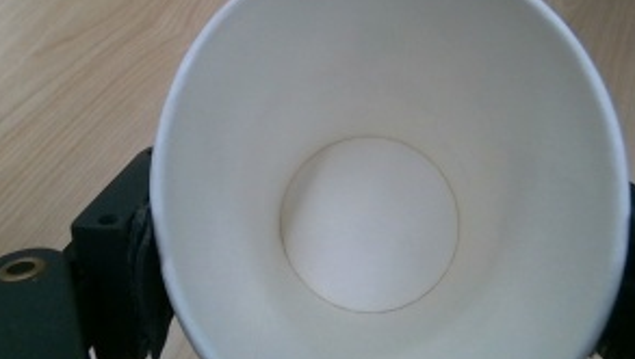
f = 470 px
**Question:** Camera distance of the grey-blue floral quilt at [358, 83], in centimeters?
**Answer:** not in frame

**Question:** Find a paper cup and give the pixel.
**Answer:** [391, 184]

